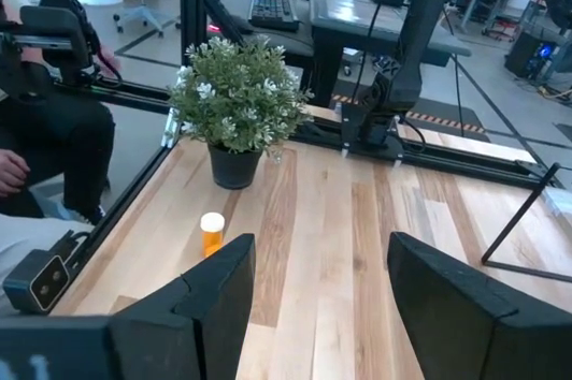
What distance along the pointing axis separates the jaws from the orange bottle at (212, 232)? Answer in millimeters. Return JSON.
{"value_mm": 269}
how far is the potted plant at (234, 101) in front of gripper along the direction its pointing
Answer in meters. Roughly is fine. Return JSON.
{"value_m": 0.36}
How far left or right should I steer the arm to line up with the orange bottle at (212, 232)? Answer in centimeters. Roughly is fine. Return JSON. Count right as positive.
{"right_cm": -10}
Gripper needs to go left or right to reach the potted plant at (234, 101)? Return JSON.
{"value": "left"}
